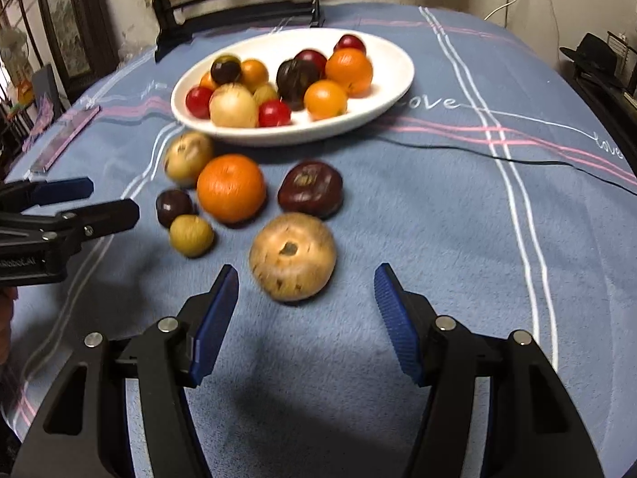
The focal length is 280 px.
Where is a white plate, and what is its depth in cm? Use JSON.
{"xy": [384, 53], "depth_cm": 28.2}
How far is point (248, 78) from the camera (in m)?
0.257
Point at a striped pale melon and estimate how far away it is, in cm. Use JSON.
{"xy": [188, 158], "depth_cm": 19.1}
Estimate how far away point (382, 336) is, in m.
0.120
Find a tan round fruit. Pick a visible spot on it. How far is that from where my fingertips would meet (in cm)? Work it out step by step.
Where the fingertips would meet: at (310, 275), depth ~ 12.9 cm
Tan round fruit: at (293, 257), depth ~ 12.8 cm
Ahead = object depth - fingertip depth = 12.8 - 12.9 = -0.1 cm
Right of the fingertips ~ -0.8 cm
Down from the fingertips ~ -0.9 cm
Distance = sqrt(ahead**2 + right**2 + down**2) = sqrt((-0.1)**2 + (-0.8)**2 + (-0.9)**2) = 1.2 cm
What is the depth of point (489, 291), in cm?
12.3
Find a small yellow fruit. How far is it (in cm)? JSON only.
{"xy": [191, 236], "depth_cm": 15.2}
